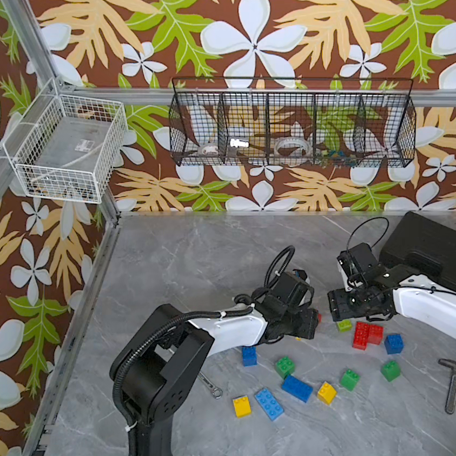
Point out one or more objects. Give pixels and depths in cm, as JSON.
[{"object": "red long brick", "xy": [365, 335], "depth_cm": 94.9}, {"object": "dark blue long brick", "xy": [303, 390], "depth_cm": 87.6}, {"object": "blue square brick", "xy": [395, 343], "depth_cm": 92.9}, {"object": "red square brick", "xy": [375, 333], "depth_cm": 93.9}, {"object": "black wire basket", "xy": [291, 122], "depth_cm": 99.6}, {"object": "yellow square brick", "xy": [242, 407], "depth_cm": 84.7}]
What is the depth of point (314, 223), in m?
1.22
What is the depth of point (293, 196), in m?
1.24
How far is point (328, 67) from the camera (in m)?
0.91
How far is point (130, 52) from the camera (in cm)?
88.4
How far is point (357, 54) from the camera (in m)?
0.89
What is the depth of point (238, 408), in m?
0.84
